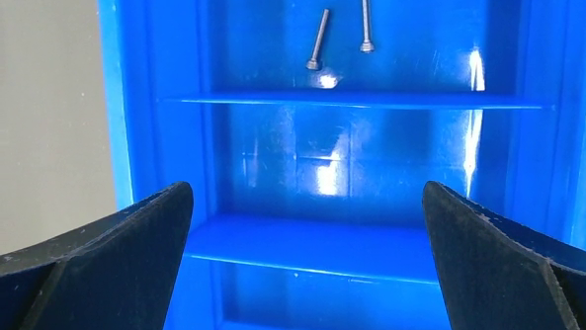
Is the blue tray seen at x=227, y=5 within 0.02 m of the gripper's line of approach? Write 1 for yes and 0 for no.
0
Determine if the end effector, advanced 0.06 m along its pointing direction, would still be short of the blue tray. Write 1 for yes and 0 for no.
1
